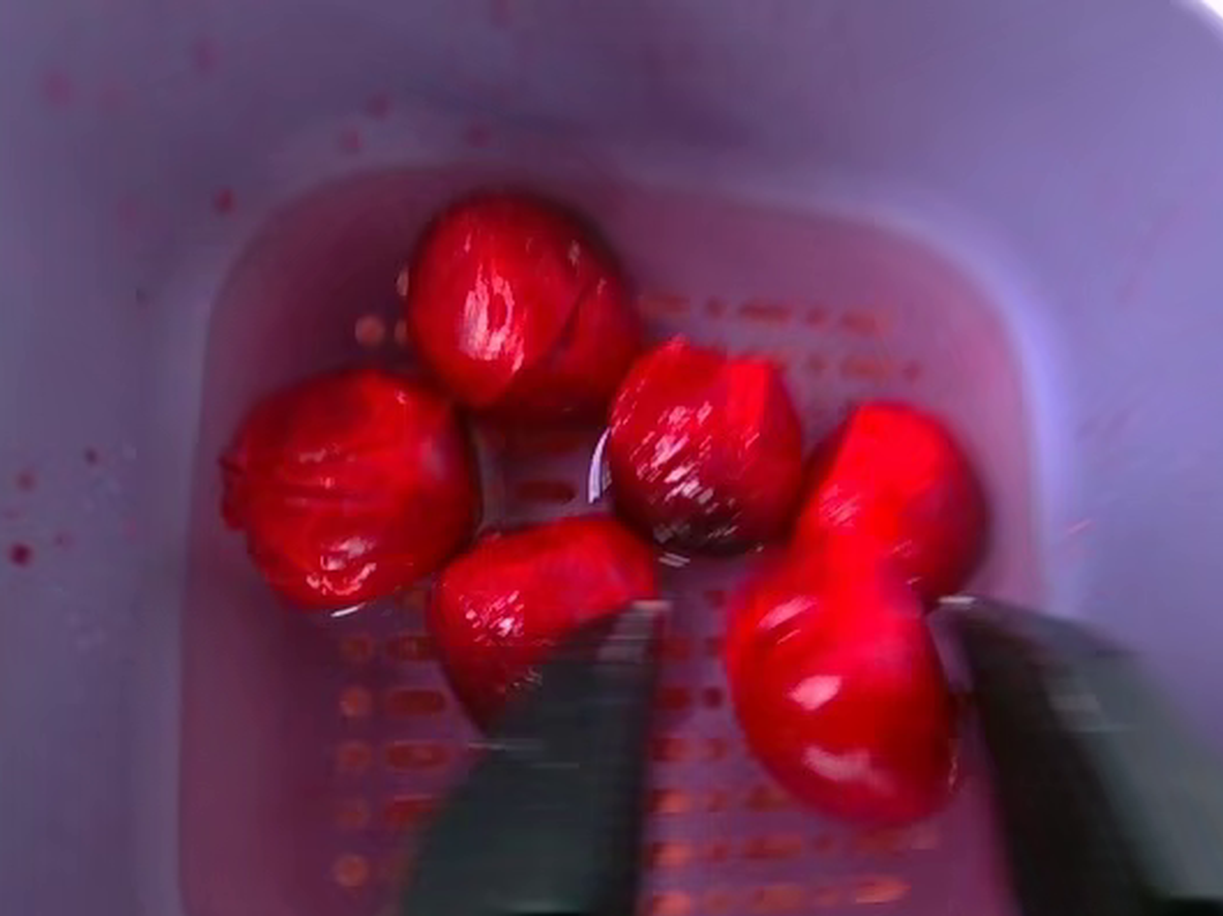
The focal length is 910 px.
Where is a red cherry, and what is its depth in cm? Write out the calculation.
Pixel: (704, 451)
Edges: (704, 349), (704, 550)
Size in the image = 550 - 349 = 201 px
True size ≈ 2.5 cm
Distance from the camera = focal length × true size / size in the image = 910 × 2.5 / 201 = 11.3 cm
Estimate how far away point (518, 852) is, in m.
0.06
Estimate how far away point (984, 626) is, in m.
0.09
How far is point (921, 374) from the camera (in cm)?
15.0
